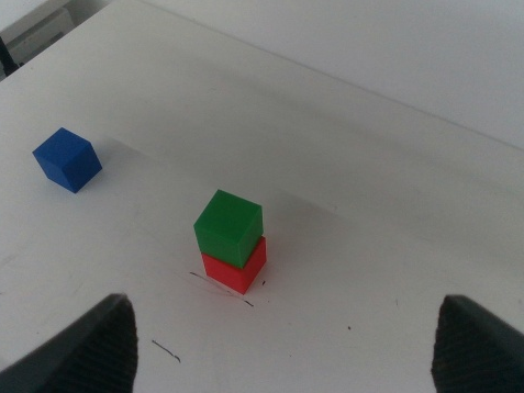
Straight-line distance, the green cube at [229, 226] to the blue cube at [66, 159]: 24.9 cm.
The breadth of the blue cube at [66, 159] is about 7.0 cm.
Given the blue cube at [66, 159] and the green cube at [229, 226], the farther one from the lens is the blue cube.
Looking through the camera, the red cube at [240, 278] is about 51.3 cm away.
